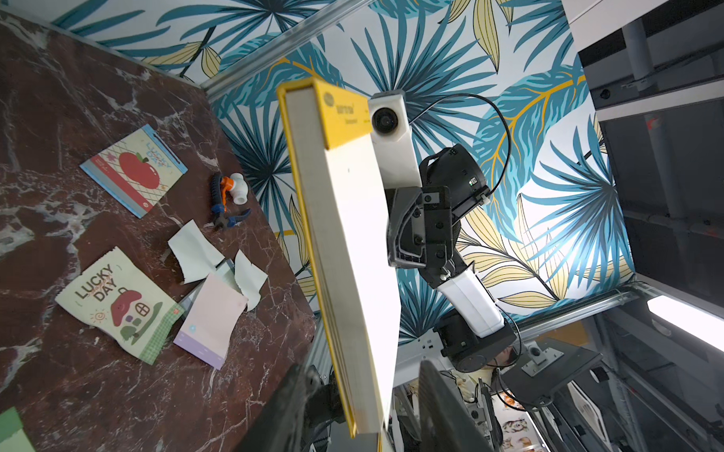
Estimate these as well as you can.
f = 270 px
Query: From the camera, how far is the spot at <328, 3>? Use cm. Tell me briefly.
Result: I'd say 69.6 cm.
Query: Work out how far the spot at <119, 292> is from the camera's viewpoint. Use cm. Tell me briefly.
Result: The depth is 33.7 cm.
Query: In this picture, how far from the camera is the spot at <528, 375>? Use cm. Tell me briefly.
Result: The spot at <528, 375> sits about 81.0 cm away.
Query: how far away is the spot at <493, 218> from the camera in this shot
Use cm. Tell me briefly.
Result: 78.8 cm from the camera.
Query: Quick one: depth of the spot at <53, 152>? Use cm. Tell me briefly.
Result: Around 32.4 cm.
